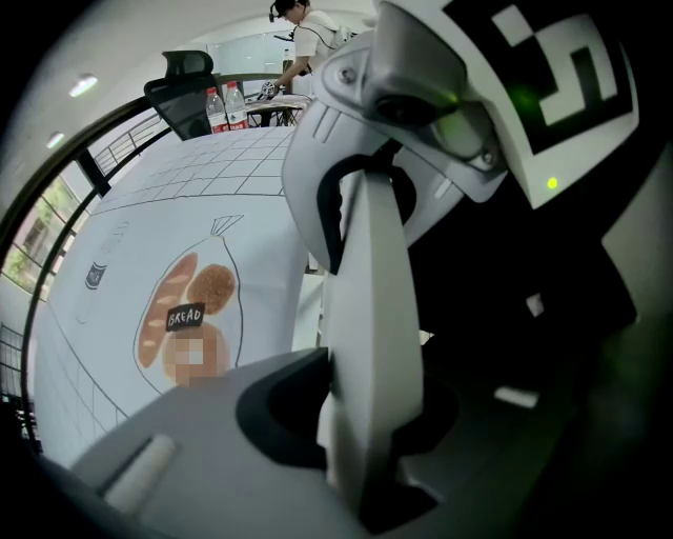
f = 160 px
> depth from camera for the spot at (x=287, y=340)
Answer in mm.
About 115 millimeters
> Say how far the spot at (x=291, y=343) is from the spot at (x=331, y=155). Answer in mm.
About 127 millimeters
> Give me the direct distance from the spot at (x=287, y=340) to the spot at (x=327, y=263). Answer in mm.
About 68 millimeters
